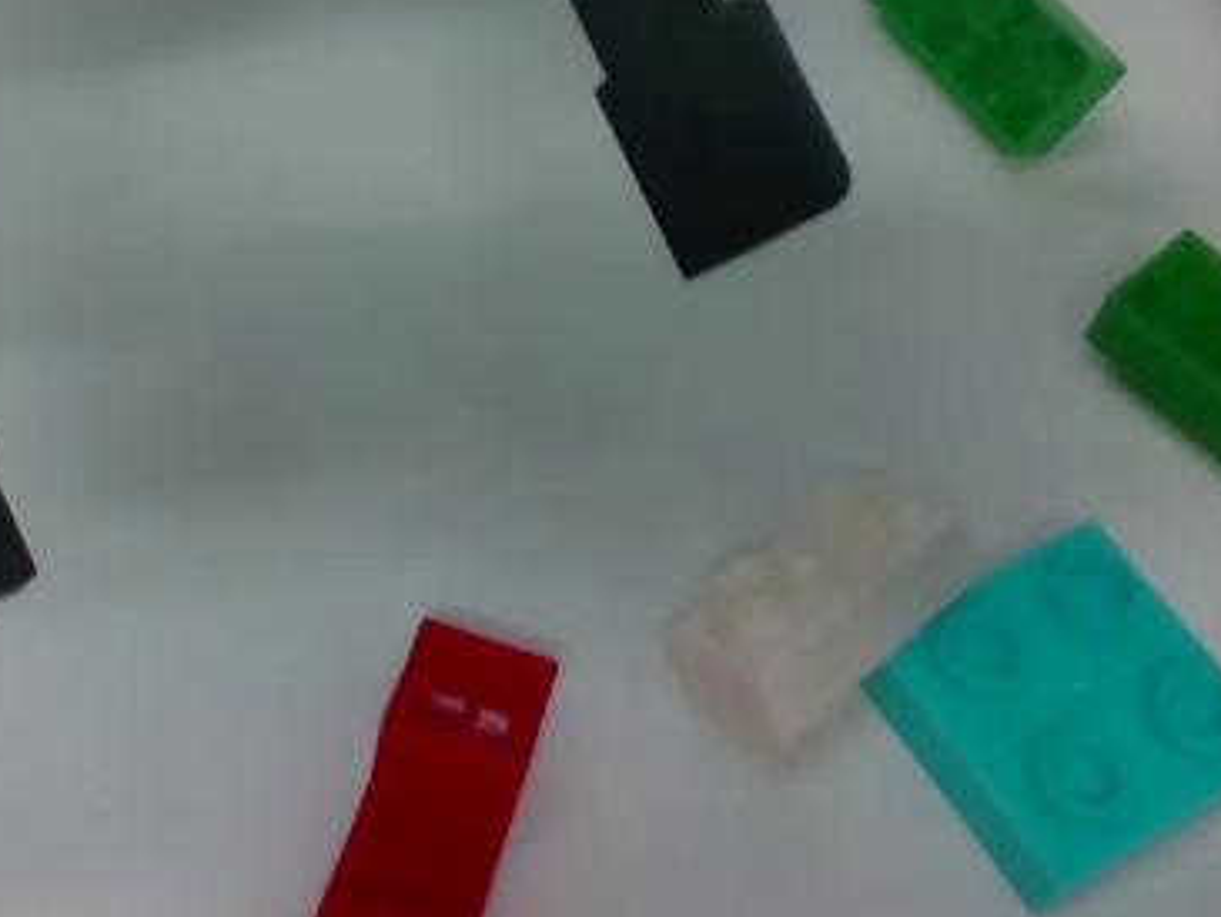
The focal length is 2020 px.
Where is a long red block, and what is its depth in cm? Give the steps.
Location: (423, 851)
Endpoints: (341, 845), (488, 890)
Size in the image = sqrt((488 - 341)^2 + (890 - 845)^2) = 154 px
True size ≈ 1.5 cm
Depth = focal length * true size / size in the image = 2020 * 1.5 / 154 = 19.7 cm
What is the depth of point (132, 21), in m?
0.28
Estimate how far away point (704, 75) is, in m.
0.17
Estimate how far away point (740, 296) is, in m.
0.25
